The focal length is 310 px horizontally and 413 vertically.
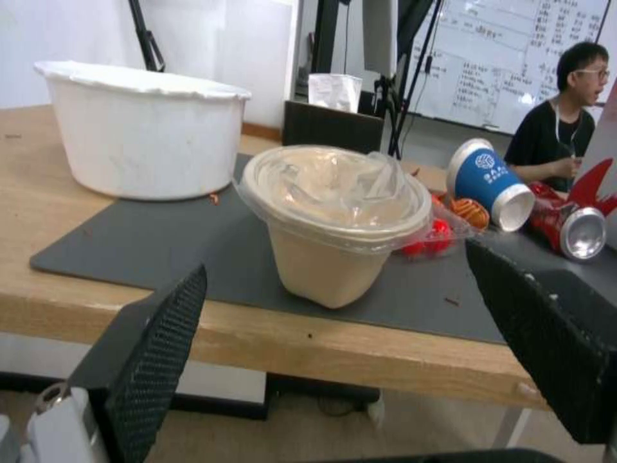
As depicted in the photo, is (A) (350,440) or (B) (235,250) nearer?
(B) (235,250)

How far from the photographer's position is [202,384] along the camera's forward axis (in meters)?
1.057

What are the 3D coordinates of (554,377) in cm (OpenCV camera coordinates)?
(6.2, 2.7, 7.8)

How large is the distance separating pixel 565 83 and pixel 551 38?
3.179ft

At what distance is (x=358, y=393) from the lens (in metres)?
1.178

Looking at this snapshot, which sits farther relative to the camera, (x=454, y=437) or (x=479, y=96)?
(x=479, y=96)

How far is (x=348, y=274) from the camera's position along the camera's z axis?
0.663ft

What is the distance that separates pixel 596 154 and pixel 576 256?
200 mm

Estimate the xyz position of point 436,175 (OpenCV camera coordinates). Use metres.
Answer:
(0.307, -0.103, 0.740)

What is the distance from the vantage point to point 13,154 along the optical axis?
1.263 feet

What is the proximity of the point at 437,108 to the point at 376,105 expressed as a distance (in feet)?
2.409

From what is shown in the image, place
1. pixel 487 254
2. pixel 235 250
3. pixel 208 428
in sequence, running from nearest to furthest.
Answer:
pixel 487 254 → pixel 235 250 → pixel 208 428

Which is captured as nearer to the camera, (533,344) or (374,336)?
(533,344)

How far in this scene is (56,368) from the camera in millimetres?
1043

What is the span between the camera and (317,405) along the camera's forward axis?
1.168 metres

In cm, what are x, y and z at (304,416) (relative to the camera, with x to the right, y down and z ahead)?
(-0.8, 49.1, 112.2)

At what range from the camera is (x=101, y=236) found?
0.846 ft

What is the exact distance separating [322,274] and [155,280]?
0.120 m

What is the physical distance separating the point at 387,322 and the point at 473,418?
4.294 feet

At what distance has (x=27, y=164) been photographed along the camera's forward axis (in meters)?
0.365

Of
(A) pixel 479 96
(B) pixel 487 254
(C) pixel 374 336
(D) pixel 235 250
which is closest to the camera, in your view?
(B) pixel 487 254

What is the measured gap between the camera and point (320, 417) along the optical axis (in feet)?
3.706

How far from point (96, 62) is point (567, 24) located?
3.186 meters
